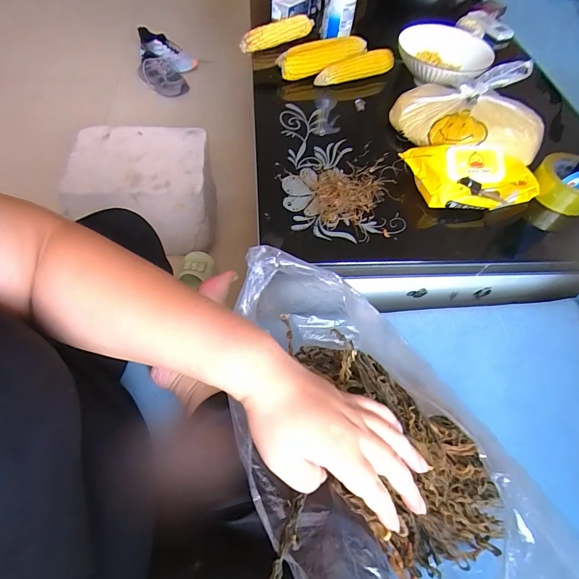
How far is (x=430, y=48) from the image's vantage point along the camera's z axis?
79.9cm

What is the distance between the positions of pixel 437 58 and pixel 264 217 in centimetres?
61.2

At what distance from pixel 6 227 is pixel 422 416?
387 mm

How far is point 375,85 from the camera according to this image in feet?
2.675

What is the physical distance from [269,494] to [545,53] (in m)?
1.471

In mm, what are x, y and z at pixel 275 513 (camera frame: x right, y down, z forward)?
(-11, 175, 282)

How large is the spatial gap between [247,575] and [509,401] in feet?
1.293

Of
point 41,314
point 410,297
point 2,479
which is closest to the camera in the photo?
point 2,479

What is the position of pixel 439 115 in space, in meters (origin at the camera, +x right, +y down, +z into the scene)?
(0.266, -0.309, 0.640)

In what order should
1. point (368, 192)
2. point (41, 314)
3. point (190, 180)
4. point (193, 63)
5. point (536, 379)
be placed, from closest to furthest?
1. point (41, 314)
2. point (536, 379)
3. point (368, 192)
4. point (190, 180)
5. point (193, 63)

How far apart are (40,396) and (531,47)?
1.498 meters

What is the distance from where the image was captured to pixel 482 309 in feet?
1.882

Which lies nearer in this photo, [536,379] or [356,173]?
[536,379]

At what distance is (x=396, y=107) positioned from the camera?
2.267ft

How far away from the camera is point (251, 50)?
81.9 centimetres

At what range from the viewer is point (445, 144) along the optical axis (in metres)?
0.600

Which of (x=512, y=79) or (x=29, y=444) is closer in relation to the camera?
(x=29, y=444)

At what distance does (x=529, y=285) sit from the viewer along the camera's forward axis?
666mm

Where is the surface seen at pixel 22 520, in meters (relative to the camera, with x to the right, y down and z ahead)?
(-0.122, 0.106, 0.166)

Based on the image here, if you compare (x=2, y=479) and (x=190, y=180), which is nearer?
(x=2, y=479)

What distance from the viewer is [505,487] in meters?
0.230

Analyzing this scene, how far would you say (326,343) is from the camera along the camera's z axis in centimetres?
44.4
